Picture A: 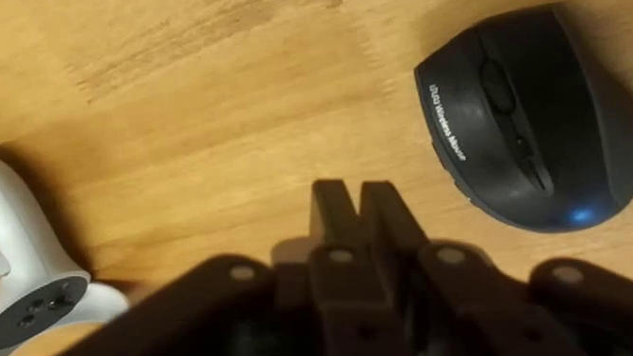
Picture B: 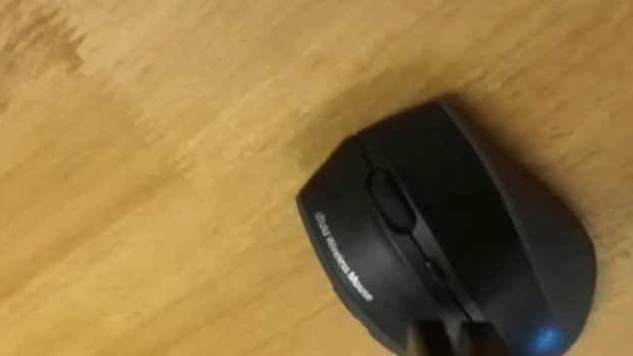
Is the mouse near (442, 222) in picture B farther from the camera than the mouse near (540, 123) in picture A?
No.
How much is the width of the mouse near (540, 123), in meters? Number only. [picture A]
0.066
